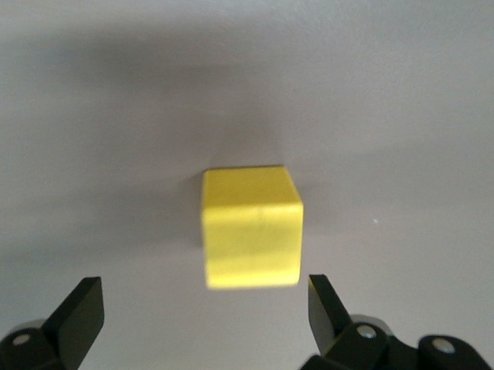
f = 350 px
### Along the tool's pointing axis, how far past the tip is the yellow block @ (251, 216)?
19mm.

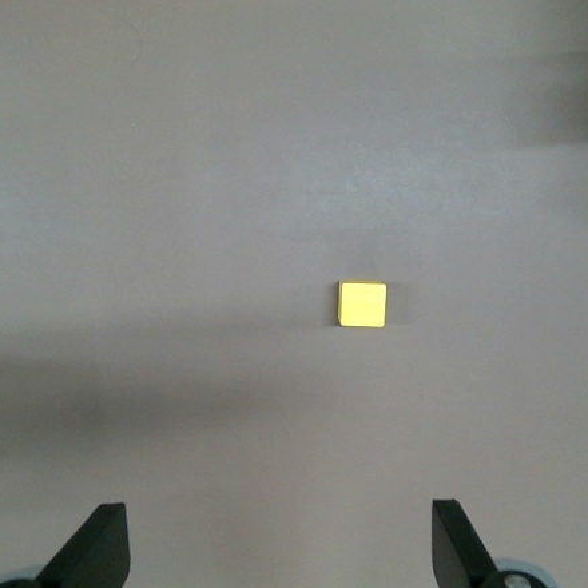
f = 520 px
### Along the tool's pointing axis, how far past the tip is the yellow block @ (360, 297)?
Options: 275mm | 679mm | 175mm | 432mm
432mm

